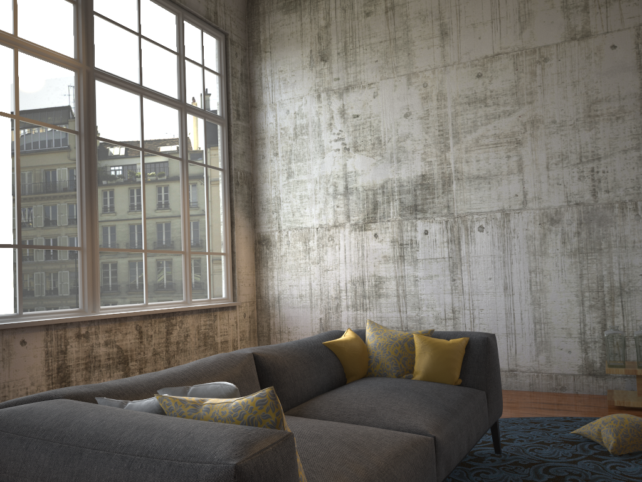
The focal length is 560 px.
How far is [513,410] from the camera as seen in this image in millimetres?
4927

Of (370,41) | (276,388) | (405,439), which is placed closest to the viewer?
(405,439)

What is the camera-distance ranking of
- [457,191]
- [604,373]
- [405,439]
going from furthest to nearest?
[457,191] > [604,373] > [405,439]

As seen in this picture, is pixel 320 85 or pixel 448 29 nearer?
pixel 448 29

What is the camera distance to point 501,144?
19.2 feet

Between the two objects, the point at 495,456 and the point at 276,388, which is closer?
the point at 276,388

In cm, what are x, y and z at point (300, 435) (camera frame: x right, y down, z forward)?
(-8, 71, 223)

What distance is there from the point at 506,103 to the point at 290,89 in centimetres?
268

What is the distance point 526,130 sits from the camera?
18.8 ft

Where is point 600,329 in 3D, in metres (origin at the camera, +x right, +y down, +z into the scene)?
(2.71, 0.68, 5.40)

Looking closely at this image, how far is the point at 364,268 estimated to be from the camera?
257 inches

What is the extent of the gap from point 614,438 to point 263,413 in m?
2.99

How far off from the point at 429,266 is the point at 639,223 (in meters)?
2.07

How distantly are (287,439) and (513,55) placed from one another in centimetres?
548

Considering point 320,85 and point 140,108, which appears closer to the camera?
point 140,108

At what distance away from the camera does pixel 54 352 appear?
459cm

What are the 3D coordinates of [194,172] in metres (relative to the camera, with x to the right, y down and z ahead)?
(-1.46, -0.99, 6.38)

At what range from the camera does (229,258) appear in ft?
22.4

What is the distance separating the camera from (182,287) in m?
6.11

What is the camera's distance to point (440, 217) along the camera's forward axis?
6.13m

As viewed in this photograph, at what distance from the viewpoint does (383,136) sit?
6454mm

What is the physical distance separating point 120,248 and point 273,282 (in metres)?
2.24

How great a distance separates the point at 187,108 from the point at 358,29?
88.3 inches
